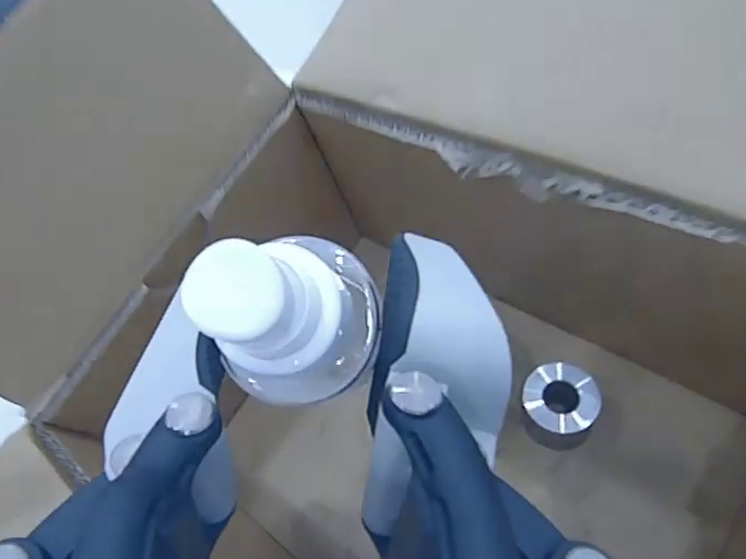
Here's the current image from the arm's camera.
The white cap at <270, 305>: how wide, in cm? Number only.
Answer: 3.0
